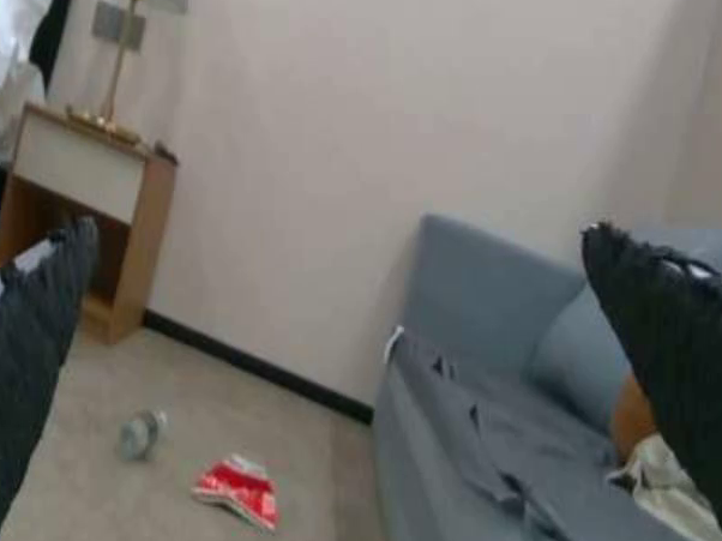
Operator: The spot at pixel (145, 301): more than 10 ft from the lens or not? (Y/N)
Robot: N
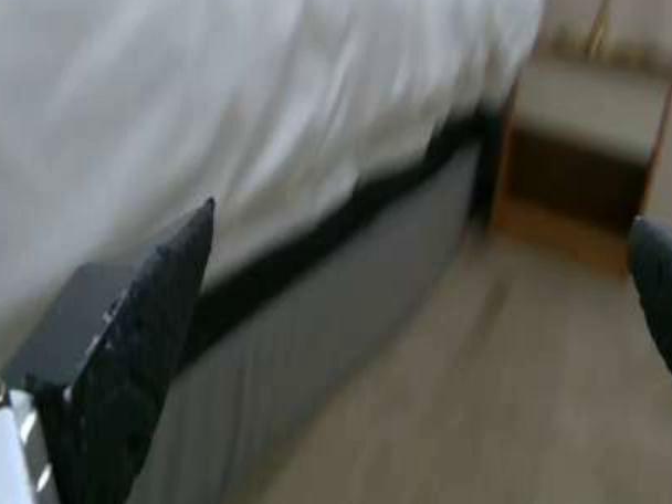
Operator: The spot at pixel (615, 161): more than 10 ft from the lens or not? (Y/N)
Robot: N
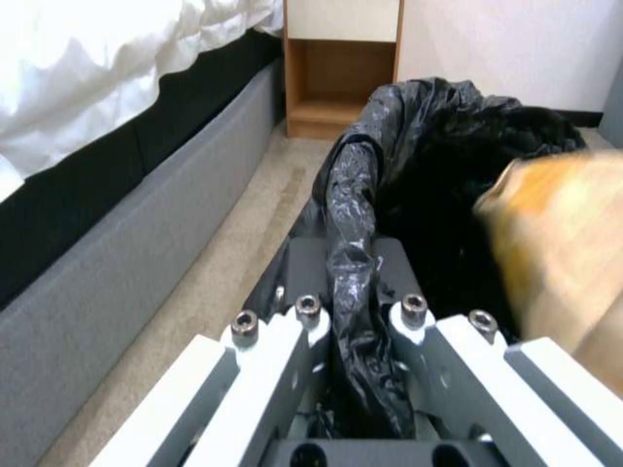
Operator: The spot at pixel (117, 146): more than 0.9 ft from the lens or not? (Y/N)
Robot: Y
